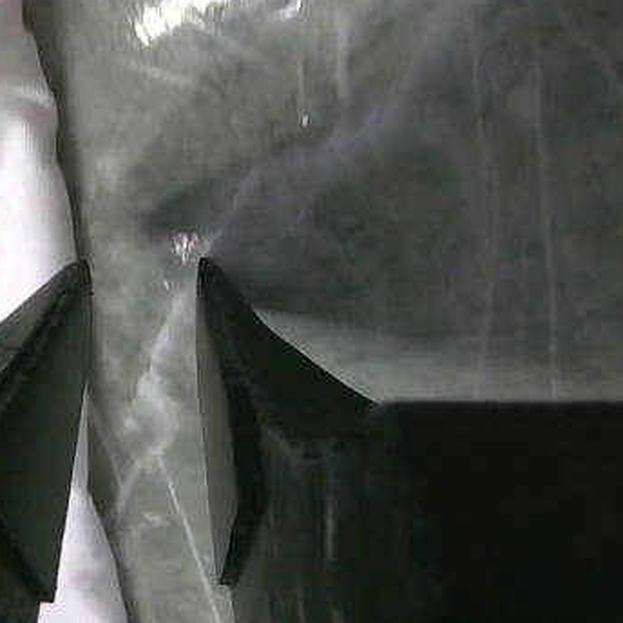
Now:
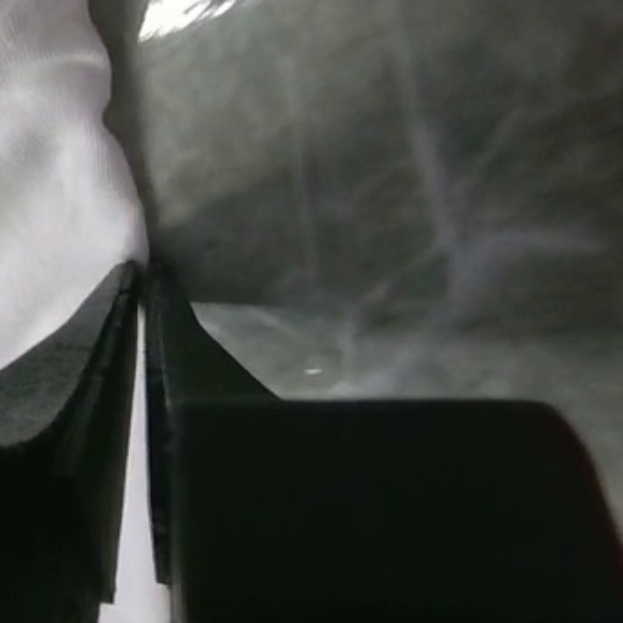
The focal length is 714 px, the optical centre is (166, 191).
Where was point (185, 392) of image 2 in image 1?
on the gripper
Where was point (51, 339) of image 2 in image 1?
on the gripper
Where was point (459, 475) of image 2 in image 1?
on the gripper
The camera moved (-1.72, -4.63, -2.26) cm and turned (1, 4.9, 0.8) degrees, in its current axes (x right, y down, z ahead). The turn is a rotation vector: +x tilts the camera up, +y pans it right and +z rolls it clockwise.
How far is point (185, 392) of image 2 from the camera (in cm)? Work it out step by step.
Same point in image 1: it moves with the camera, so can't triangulate
Depth by eye ≈ 8.1 cm
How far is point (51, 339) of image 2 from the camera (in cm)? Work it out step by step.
Same point in image 1: it moves with the camera, so can't triangulate
Depth by eye ≈ 10.1 cm
